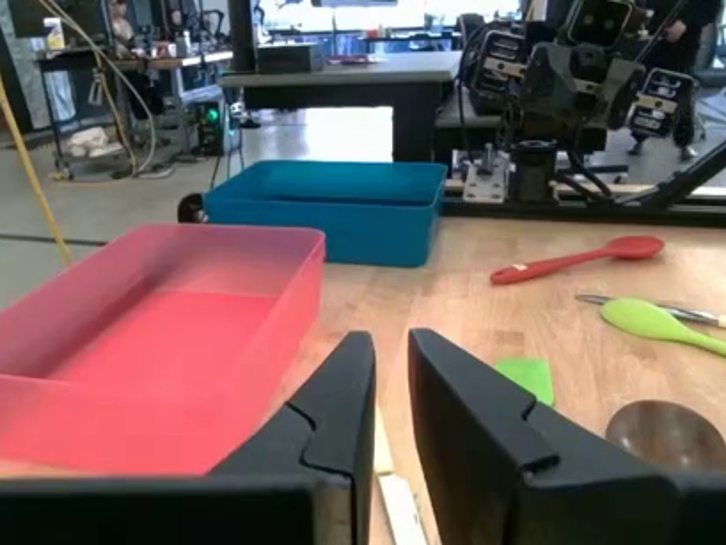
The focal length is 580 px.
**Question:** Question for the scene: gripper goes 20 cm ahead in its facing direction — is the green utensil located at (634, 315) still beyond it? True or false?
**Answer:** True.

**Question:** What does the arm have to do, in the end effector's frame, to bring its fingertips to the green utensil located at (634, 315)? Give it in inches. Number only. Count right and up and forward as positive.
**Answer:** 9.3, -6.1, 12.7

